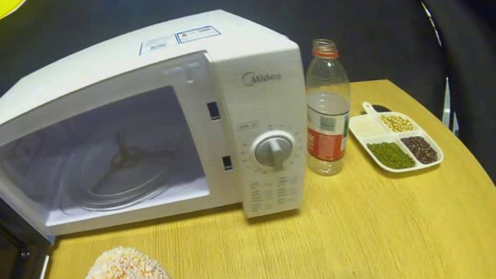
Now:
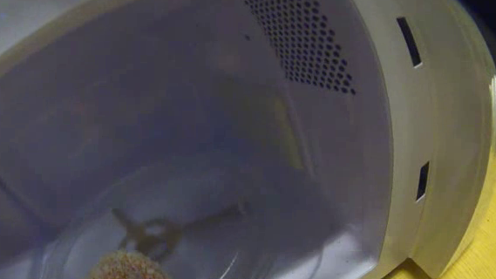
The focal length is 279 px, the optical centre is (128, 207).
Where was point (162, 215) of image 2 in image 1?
[139, 146]
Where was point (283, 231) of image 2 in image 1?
[184, 167]
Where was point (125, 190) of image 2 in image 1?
[128, 127]
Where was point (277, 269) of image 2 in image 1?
[171, 181]
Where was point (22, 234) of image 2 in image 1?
[60, 141]
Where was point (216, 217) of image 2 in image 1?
[162, 153]
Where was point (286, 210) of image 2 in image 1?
[192, 158]
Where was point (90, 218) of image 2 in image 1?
[103, 139]
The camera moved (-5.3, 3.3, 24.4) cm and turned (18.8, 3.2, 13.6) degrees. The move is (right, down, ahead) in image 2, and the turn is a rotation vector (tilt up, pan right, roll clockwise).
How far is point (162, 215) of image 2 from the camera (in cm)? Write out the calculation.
Same point in image 1: (139, 146)
Lens distortion: too large to triangulate
Depth ≈ 27.7 cm
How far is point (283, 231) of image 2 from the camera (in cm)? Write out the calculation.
Same point in image 1: (184, 167)
Lens distortion: too large to triangulate
Depth ≈ 18.1 cm
